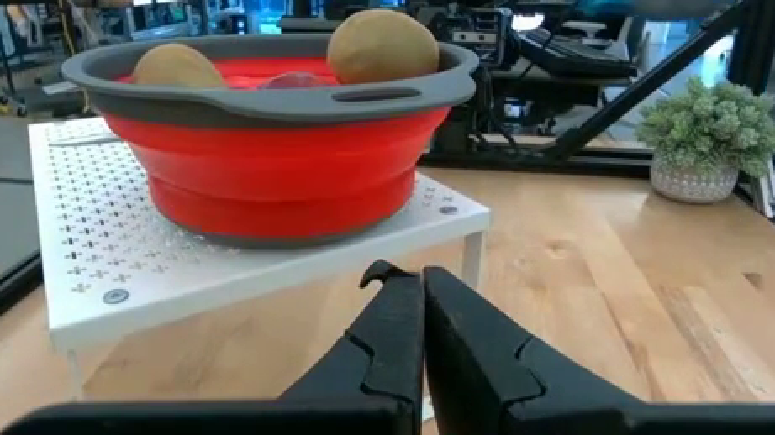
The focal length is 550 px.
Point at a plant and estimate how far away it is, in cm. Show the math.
Position in the image: (708, 131)
Endpoints: (706, 175), (717, 82)
Apparent size = sqrt((717 - 706)^2 + (175 - 82)^2) = 94 px
True size: about 10.8 cm
Depth = focal length * true size / apparent size = 550 * 10.8 / 94 = 63.2 cm
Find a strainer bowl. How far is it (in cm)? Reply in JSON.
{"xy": [279, 158], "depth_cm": 20.4}
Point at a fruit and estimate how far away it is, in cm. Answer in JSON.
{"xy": [384, 46], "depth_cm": 29.3}
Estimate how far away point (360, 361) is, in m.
0.067
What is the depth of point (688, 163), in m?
0.616
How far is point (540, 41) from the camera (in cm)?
122.6
